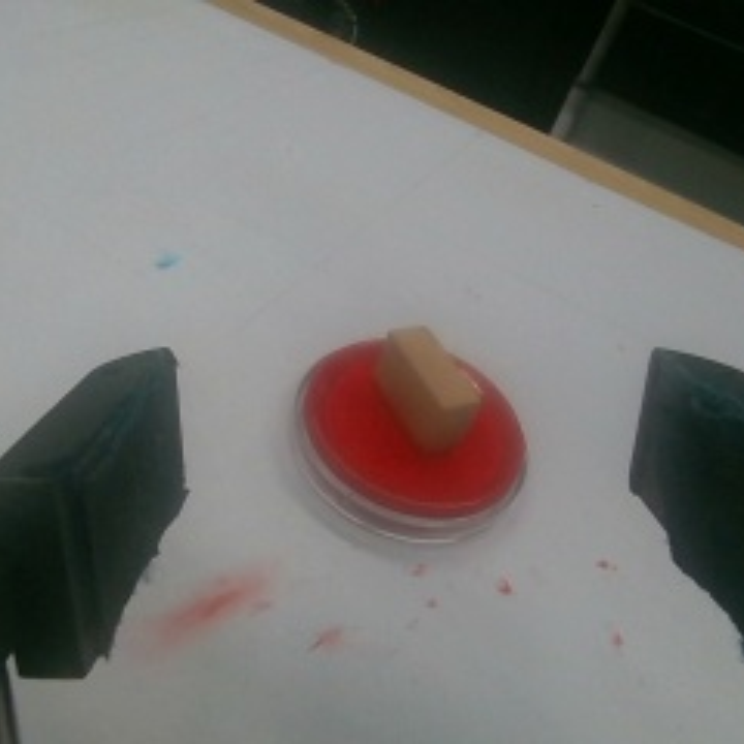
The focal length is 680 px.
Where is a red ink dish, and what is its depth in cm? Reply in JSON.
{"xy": [426, 497], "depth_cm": 20.4}
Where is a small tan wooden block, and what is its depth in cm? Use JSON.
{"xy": [432, 395], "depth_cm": 20.6}
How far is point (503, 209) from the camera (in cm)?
38.3
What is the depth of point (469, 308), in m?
0.308
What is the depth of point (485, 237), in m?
0.356
